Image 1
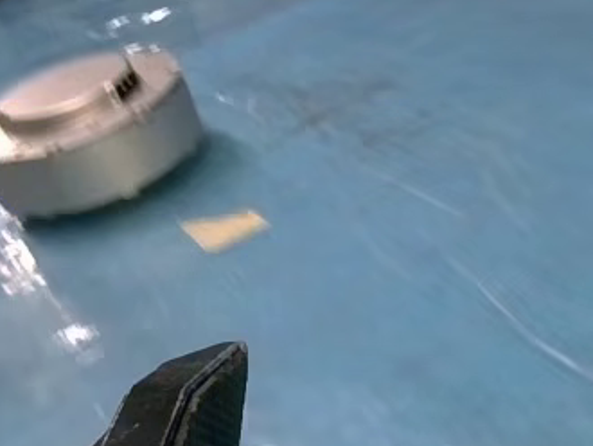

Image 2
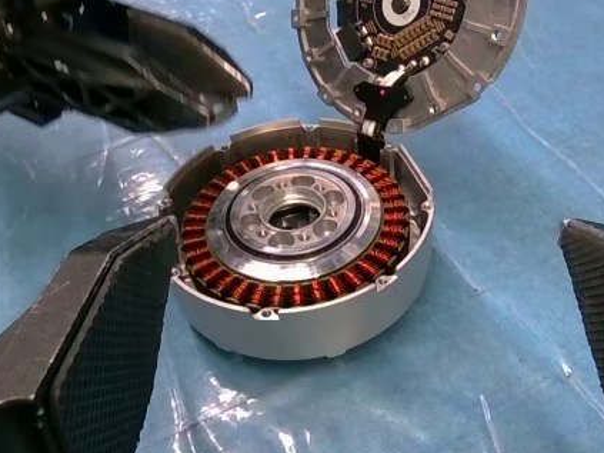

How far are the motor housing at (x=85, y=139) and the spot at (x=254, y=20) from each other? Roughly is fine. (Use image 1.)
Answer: 11 inches
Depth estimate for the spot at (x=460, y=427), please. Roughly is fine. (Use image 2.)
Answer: 6 inches
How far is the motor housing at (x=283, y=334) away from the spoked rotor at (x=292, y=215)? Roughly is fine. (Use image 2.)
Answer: 2 inches
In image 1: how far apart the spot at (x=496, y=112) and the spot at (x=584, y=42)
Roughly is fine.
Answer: 3 inches
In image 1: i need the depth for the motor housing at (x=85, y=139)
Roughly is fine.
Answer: 12 inches
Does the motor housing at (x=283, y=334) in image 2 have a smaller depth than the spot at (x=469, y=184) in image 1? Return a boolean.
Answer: True
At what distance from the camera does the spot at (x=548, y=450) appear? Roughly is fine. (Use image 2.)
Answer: 6 inches
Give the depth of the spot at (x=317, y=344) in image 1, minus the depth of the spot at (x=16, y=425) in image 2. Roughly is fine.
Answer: 6 inches
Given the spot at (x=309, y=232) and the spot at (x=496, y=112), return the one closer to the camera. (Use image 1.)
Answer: The spot at (x=309, y=232)
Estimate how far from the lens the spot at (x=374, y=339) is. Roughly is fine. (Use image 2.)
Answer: 7 inches
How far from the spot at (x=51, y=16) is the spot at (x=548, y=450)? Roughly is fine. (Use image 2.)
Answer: 8 inches
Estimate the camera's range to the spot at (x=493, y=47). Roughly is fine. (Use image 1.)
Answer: 15 inches
